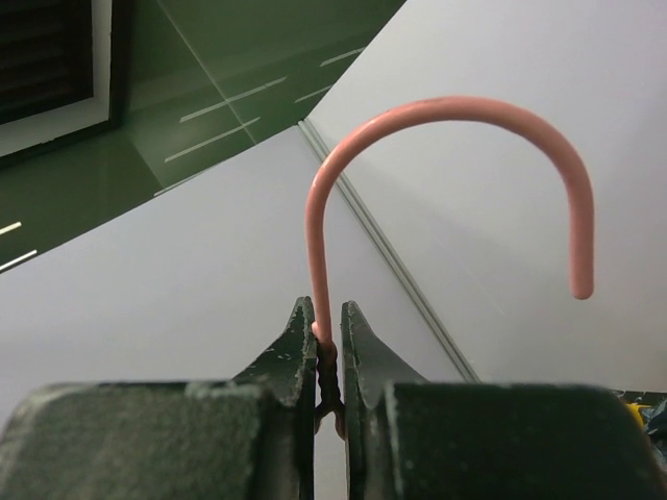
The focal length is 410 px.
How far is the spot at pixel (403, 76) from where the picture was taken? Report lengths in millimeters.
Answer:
851 millimeters
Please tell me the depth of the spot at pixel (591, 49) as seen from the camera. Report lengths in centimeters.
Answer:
60.9 centimeters
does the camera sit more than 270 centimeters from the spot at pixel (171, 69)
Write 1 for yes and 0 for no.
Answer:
0
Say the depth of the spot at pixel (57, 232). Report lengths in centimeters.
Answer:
225.4 centimeters
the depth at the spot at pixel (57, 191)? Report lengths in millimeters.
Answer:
2274 millimeters
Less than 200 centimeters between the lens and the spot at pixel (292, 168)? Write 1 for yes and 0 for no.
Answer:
1
